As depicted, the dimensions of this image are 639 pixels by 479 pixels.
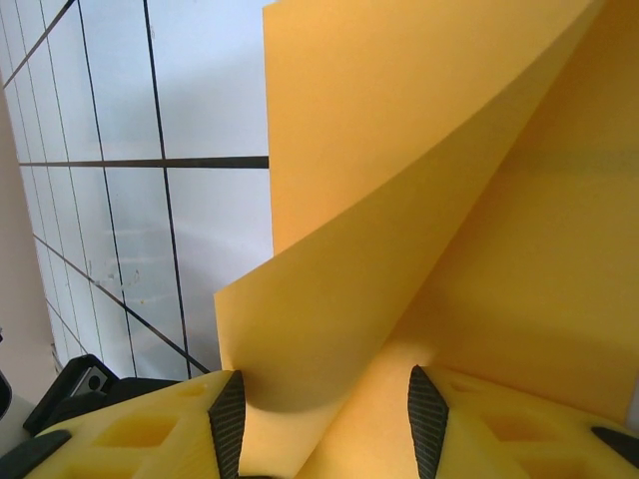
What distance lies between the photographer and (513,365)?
79 millimetres

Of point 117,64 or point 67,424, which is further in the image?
point 117,64

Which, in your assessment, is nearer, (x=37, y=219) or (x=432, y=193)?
(x=432, y=193)

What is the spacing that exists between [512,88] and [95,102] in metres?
0.257

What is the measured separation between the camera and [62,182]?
1.177ft

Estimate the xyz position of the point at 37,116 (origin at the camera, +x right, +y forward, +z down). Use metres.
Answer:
(-0.285, 0.395, -0.129)

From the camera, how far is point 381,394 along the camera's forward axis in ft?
0.351

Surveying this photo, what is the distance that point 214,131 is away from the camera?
0.147 m

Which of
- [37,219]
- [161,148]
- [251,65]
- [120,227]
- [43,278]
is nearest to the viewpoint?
[251,65]

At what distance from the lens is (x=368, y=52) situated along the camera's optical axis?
90 millimetres

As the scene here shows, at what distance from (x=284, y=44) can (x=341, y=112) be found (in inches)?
1.16

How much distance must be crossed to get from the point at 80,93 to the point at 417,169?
0.917 ft

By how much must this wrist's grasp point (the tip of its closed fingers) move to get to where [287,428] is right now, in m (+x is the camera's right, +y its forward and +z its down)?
(-0.010, 0.010, 0.014)

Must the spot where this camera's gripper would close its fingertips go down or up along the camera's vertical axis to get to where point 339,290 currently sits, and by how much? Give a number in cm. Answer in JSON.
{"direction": "up", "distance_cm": 2.5}

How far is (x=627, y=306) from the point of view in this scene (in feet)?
0.207

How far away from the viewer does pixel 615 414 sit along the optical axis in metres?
0.067

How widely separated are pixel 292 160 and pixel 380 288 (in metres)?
0.054

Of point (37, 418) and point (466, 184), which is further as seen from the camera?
point (37, 418)

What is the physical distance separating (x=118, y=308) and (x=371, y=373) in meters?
0.249

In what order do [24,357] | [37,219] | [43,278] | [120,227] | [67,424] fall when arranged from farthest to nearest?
[24,357] > [43,278] > [37,219] > [120,227] > [67,424]

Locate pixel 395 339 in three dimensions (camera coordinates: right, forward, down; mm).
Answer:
(19, 100, 24)

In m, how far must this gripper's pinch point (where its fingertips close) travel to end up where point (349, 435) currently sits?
0.037

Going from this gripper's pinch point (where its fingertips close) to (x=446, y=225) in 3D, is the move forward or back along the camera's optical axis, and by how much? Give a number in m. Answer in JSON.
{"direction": "back", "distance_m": 0.017}

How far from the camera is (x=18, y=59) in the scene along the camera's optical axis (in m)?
0.412

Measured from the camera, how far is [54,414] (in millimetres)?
152

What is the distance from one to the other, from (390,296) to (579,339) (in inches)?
1.35

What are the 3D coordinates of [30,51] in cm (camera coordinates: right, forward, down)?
(-26.6, 35.9, -17.7)
